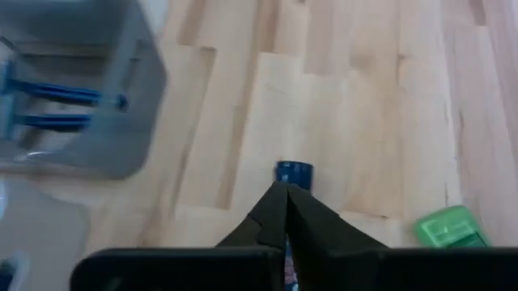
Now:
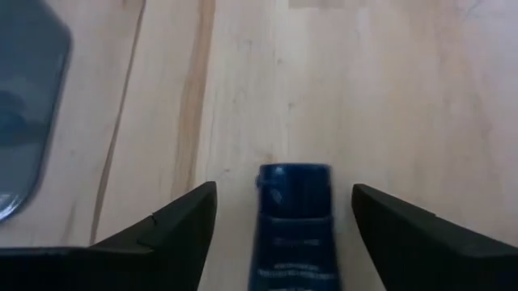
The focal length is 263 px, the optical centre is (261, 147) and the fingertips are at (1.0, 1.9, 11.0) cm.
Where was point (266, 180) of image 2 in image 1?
[279, 168]
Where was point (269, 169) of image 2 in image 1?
[281, 164]
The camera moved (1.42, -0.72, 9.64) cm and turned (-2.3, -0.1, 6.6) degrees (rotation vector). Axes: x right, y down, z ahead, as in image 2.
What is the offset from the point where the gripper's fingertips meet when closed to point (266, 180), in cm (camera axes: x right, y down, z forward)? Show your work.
Same point in image 1: (279, 168)
Lens distortion: small
With the camera's turn undone = (279, 168) rotated by (2.3, 0.1, -6.6) degrees = (281, 155)
Shift in y = 155 - 180 = -25 px
Pixels from centre = 155 - 147 = 8 px
Depth = (focal length × move down - pixels from centre × move ahead) / shift = (263 × (-0.72) - 8 × 9.64) / (-25) = (-189.36 - 77.12) / (-25) = -266.48 / (-25) = 10.7 cm
Right of the camera = (x - centre x) × depth / focal length = (266 - 261) × 10.7 / 263 = 0.2 cm
Down from the camera = (y - centre y) × depth / focal length = (180 - 147) × 10.7 / 263 = 1.3 cm
From the fingertips = (right, down, depth) - fingertips = (0.2, 1.3, 10.7) - (1.0, 1.9, 11.0) = (-0.8, -0.6, -0.3) cm
Would the fingertips close on that exact spot? yes
